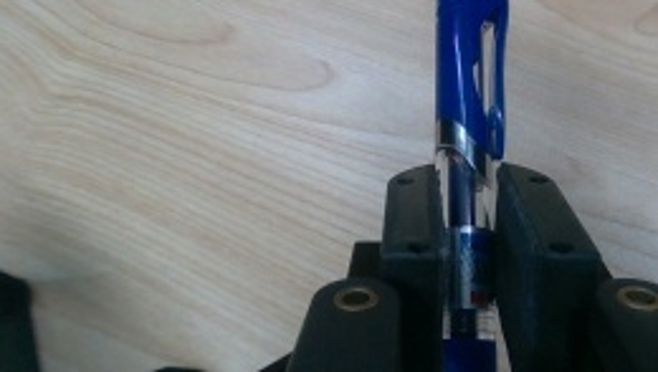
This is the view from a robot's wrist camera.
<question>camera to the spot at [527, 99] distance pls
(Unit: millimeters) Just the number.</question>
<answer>162</answer>
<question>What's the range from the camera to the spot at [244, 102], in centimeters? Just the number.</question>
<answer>18.7</answer>
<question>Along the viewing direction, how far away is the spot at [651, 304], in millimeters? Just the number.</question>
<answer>65</answer>
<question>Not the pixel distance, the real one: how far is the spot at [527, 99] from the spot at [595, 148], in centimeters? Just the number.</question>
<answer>2.5</answer>
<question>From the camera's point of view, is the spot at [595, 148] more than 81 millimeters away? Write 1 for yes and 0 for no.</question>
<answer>1</answer>
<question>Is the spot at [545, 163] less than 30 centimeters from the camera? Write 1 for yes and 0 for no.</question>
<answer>1</answer>
